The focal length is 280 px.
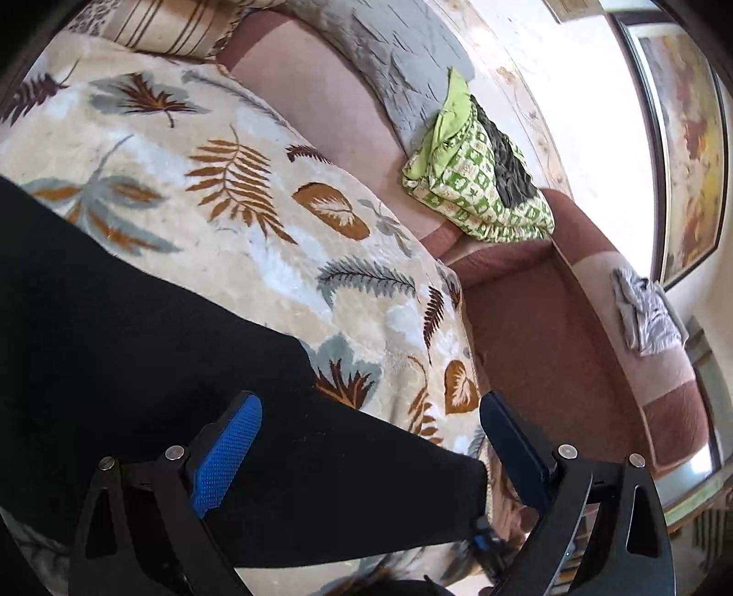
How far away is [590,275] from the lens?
567 millimetres

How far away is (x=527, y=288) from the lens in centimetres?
73.4

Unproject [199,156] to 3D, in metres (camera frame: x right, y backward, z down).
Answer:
(-0.163, -0.207, -0.152)

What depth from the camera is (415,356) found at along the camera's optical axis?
0.333 m

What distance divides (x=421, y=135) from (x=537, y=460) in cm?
61.9

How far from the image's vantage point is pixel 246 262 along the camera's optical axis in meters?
0.214

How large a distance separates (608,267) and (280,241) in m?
0.767

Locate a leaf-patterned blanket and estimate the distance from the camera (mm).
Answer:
[257, 238], 236 mm

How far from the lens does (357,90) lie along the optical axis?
441 millimetres

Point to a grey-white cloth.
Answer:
(646,317)

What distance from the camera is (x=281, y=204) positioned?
0.293 m

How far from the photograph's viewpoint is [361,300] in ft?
1.136

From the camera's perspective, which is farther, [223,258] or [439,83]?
[439,83]

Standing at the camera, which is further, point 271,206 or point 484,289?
point 484,289

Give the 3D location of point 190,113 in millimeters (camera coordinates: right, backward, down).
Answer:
(-197, -208, -222)

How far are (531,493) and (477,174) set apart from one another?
1.985 feet

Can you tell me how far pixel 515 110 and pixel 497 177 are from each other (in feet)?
1.306

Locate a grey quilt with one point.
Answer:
(380, 50)

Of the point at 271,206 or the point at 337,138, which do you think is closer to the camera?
the point at 271,206

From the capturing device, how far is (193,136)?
0.668 ft
